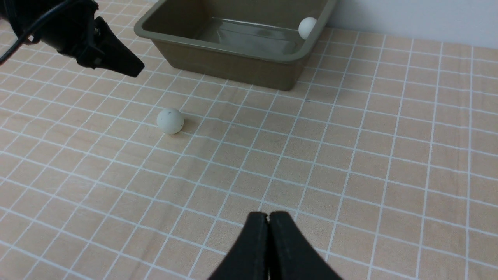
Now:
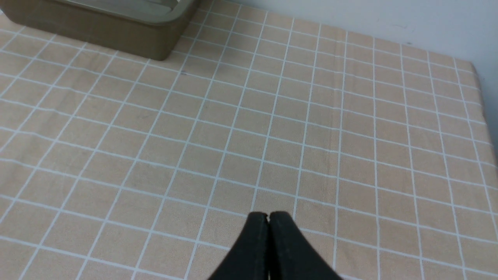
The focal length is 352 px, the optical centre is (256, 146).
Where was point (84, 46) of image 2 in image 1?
[226, 82]
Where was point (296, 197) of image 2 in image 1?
[423, 217]
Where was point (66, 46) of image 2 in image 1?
[212, 84]
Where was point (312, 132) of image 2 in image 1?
[438, 153]
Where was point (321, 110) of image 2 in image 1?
[446, 129]
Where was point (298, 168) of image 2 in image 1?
[424, 188]
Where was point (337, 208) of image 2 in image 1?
[468, 230]
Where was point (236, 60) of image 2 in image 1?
[356, 84]
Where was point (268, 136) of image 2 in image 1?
[391, 156]
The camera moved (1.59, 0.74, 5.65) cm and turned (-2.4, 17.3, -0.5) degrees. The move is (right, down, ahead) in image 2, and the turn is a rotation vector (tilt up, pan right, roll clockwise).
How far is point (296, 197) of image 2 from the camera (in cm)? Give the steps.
In image 1: (423, 217)
Lens distortion: small
Without the rotation = (423, 217) rotated by (2.4, -17.3, 0.5) degrees = (305, 197)
Parallax in x = 305 − 296 = 9 px, too small to triangulate
Depth ≈ 40.8 cm
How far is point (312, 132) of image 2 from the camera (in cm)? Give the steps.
In image 1: (438, 153)
Lens distortion: small
Without the rotation = (438, 153) rotated by (2.4, -17.3, 0.5) degrees = (318, 139)
Parallax in y = 139 − 132 = 7 px, too small to triangulate
Depth ≈ 47.1 cm
